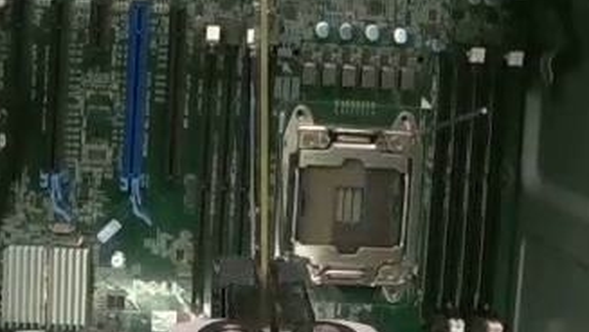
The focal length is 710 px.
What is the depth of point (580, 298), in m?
0.319
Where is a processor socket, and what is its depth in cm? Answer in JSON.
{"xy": [348, 192], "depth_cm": 37.8}
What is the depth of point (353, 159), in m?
0.376
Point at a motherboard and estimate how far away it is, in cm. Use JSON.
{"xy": [89, 101], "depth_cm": 37.5}
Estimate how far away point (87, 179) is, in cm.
37.7
